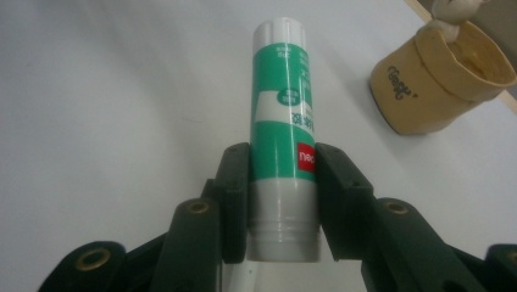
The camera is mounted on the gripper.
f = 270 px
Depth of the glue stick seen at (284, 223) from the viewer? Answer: 2.8 in
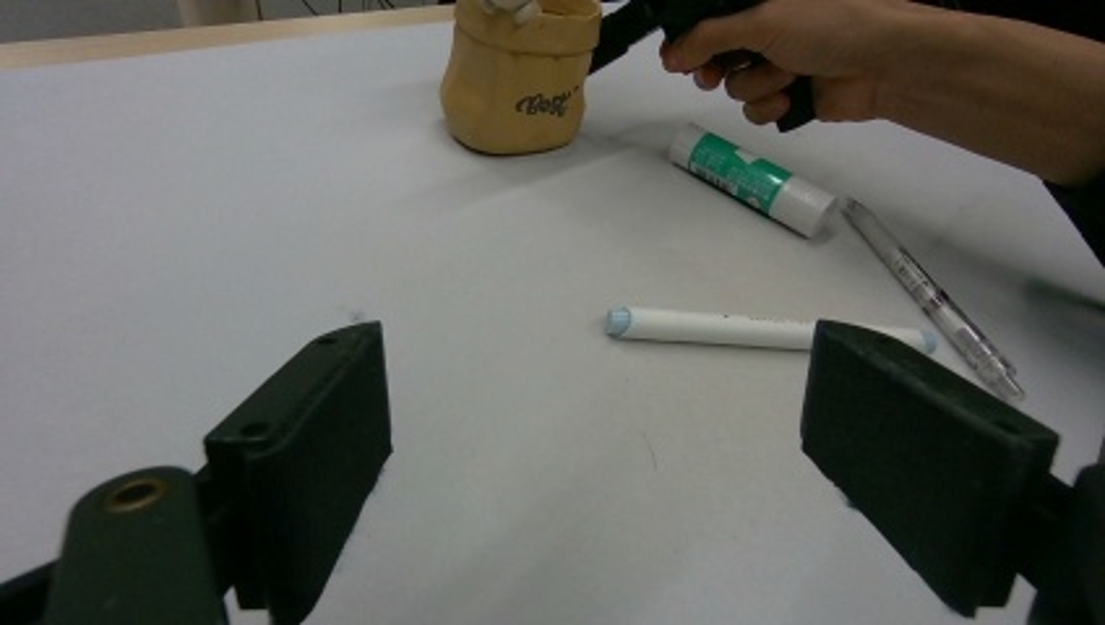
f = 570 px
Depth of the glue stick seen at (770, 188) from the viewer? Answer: 12.0 in
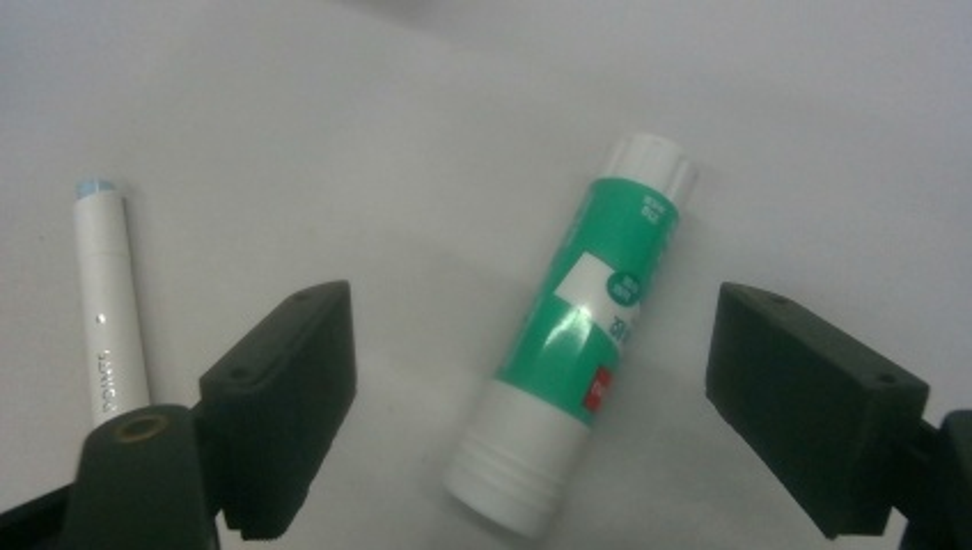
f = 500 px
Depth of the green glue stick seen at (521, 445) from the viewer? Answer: 4.1 in
